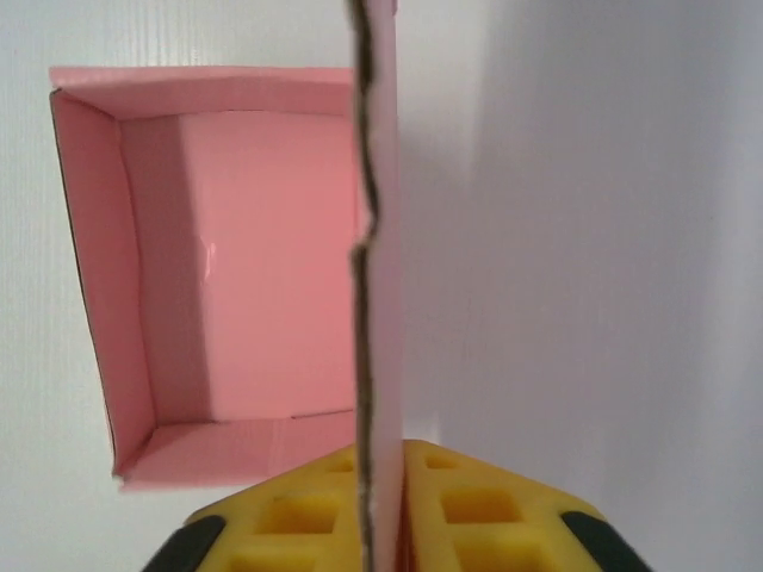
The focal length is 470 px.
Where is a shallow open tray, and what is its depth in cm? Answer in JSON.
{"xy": [244, 256], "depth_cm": 20.6}
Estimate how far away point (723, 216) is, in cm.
21.1
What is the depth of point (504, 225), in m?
0.215
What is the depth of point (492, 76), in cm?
21.0
